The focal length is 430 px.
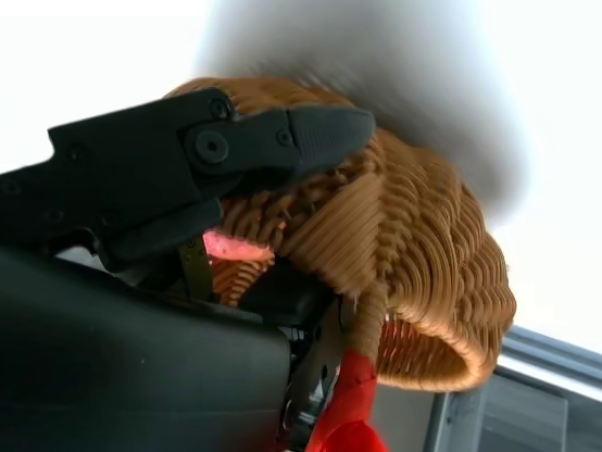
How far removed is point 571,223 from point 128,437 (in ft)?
0.721

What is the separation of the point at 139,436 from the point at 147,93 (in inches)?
8.88

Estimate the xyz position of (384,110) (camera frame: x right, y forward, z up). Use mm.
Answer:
(37, 188, 51)

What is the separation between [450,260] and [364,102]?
86 millimetres

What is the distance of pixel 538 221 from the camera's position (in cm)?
21.7

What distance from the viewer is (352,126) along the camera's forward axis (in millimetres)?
113

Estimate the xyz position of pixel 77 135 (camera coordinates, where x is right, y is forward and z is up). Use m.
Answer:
(-0.037, 0.070, 0.015)

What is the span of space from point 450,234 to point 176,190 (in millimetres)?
97

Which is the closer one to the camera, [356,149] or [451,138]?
[356,149]

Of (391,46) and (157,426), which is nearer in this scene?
(157,426)

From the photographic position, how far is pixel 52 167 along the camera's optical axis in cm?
6.7

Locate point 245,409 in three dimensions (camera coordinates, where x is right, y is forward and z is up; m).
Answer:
(-0.010, 0.076, -0.032)

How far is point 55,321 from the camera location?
51 mm

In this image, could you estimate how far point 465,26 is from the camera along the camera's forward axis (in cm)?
14.6

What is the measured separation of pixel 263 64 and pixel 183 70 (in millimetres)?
50

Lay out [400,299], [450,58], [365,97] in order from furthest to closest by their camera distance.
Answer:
[365,97] → [450,58] → [400,299]

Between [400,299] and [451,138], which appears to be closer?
[400,299]

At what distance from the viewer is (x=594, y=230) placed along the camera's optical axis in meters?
0.209

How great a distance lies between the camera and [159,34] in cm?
20.1

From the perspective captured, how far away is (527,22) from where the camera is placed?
13.7cm

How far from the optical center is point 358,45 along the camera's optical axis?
16.8 cm

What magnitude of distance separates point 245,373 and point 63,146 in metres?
0.049

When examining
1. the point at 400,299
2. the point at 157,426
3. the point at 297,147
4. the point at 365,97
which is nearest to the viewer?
the point at 157,426
